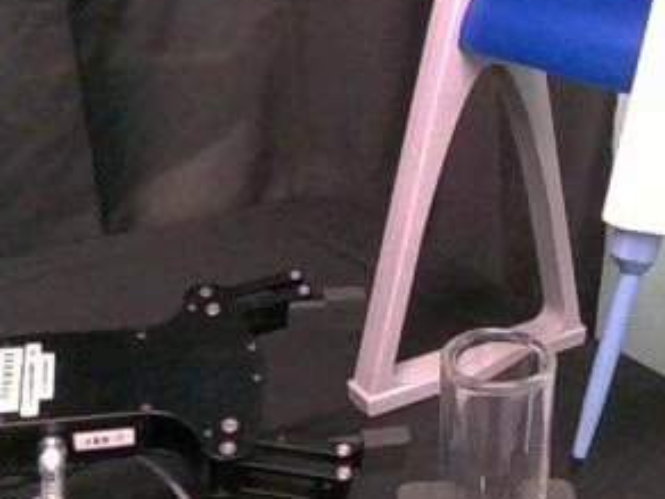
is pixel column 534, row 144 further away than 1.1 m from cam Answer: No.
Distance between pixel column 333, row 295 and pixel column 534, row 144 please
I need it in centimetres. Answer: Roughly 18.7 cm in a straight line.
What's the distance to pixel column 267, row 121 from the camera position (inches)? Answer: The camera is 32.2 in from pixel column 267, row 121.
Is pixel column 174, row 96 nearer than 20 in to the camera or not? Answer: No.
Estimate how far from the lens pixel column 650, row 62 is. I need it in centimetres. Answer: Its depth is about 31.6 cm.
